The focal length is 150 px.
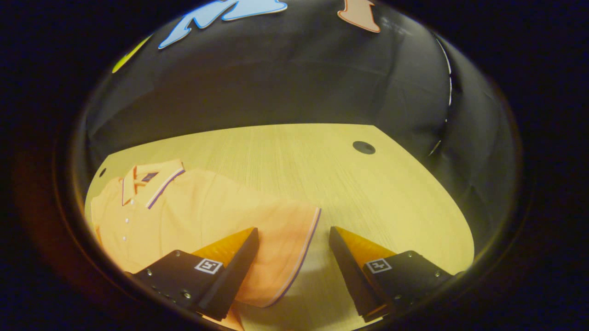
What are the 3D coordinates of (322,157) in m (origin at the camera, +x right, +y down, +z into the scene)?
(0.047, -0.023, 0.252)

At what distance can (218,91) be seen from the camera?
10.29 inches

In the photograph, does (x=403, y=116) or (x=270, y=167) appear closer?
(x=270, y=167)

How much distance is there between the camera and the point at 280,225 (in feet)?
0.49

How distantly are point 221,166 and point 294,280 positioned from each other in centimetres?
21.2

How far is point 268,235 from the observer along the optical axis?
139mm

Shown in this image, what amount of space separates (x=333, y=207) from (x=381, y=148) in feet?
0.73

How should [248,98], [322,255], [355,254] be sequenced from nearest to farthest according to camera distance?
[355,254] → [322,255] → [248,98]

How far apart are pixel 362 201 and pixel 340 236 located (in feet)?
0.27

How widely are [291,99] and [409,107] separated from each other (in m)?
0.37

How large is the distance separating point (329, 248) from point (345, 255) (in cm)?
4.4

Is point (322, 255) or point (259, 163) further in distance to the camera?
point (259, 163)

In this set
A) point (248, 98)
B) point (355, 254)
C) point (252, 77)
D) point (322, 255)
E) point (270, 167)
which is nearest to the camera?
point (355, 254)

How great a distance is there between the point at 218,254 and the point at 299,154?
0.708ft

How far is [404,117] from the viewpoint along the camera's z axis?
340mm

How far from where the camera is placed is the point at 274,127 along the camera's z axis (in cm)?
34.6

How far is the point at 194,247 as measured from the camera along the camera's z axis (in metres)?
0.10

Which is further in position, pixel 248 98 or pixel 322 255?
pixel 248 98

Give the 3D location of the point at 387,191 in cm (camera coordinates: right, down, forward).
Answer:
(14.3, 3.8, 19.4)

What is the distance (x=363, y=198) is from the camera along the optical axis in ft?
0.60

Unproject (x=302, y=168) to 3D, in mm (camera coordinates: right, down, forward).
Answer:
(11, -3, 228)

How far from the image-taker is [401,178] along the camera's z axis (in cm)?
21.6

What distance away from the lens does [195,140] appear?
0.29 meters
